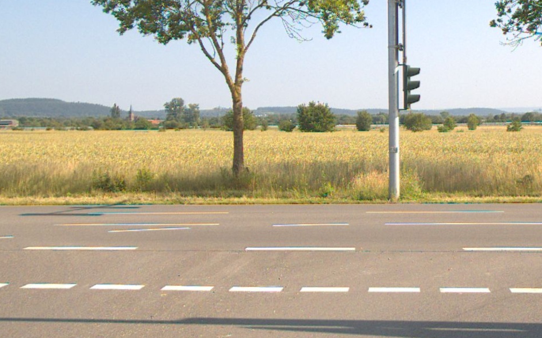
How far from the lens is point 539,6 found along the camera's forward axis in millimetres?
36077

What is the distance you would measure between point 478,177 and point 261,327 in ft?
94.6

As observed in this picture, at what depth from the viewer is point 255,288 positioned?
30.9 ft

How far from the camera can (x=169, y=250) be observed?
12821 mm

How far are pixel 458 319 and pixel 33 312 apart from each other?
3585 millimetres

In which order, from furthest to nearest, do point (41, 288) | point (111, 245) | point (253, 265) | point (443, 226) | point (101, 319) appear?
point (443, 226) → point (111, 245) → point (253, 265) → point (41, 288) → point (101, 319)

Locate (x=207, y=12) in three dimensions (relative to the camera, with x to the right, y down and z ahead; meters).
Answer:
(-2.20, -5.18, 32.66)

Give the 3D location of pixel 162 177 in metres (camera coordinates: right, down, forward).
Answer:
(-3.78, 0.30, 33.60)

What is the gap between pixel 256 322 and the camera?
302 inches

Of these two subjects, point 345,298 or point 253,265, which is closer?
point 345,298

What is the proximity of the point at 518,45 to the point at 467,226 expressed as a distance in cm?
1873

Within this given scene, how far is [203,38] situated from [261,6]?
3158 millimetres

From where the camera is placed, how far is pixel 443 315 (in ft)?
25.6

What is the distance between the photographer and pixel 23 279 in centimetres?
1016

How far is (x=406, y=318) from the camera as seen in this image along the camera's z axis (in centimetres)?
754

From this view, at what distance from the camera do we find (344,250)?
1254 centimetres

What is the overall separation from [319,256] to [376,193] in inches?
539

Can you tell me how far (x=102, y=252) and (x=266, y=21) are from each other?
22.1 m

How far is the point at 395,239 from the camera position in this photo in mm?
13934

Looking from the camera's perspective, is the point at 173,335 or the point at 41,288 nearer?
the point at 173,335

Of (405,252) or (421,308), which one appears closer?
(421,308)

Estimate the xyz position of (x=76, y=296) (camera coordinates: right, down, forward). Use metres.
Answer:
(-1.80, 1.13, 9.01)

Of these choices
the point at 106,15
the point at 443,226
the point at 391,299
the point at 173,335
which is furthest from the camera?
the point at 106,15
